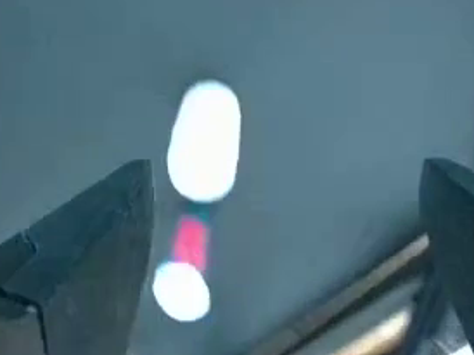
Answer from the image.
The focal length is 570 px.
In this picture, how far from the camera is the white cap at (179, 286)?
317mm.
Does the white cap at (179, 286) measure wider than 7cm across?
No.
